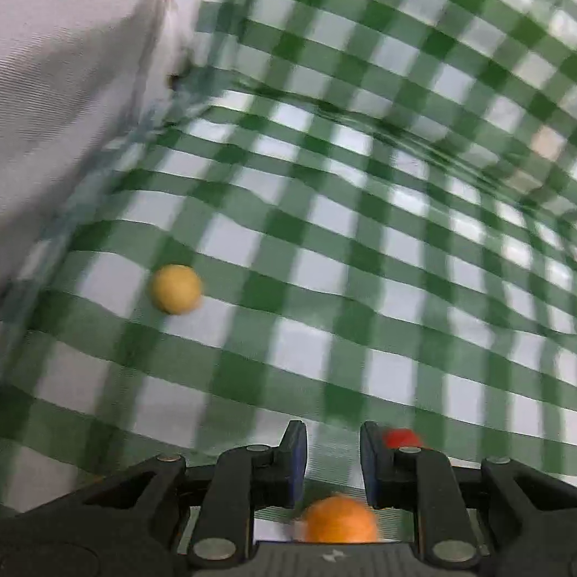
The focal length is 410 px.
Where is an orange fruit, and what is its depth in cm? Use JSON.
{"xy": [336, 518], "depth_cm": 17.5}
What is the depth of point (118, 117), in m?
0.229
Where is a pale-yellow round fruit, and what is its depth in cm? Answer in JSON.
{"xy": [175, 289], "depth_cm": 20.7}
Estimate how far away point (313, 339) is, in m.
0.248
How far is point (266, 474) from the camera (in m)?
0.097
